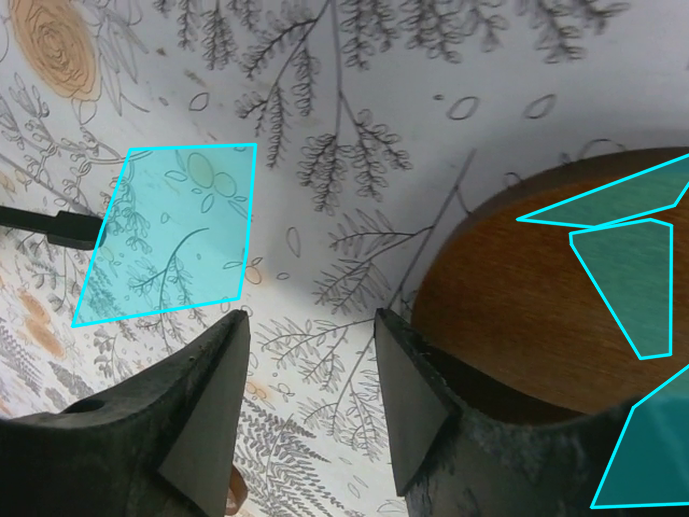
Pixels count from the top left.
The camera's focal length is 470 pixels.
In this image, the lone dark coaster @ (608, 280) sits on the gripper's right.
